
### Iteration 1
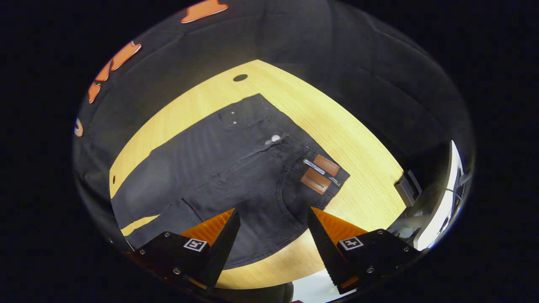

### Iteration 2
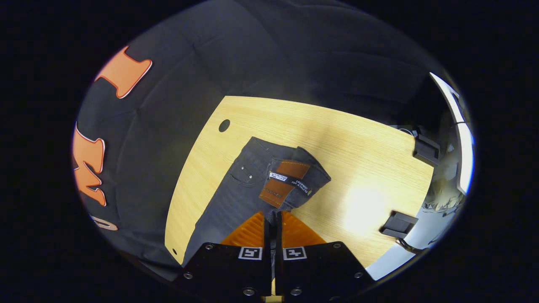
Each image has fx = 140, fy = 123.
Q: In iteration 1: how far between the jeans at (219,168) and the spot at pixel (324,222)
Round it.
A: Approx. 21 cm
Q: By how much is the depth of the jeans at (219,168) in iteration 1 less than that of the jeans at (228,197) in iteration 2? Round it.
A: 10 cm
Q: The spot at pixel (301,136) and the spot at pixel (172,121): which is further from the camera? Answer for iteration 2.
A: The spot at pixel (172,121)
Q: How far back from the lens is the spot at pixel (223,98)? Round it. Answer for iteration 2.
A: Approx. 55 cm
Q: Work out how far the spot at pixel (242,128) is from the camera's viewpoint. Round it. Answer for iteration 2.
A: Approx. 41 cm
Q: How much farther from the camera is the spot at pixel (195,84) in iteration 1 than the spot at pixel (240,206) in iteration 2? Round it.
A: 13 cm
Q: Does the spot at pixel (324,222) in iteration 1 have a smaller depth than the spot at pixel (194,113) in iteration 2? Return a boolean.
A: True
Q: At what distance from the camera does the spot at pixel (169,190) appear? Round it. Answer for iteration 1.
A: Approx. 23 cm
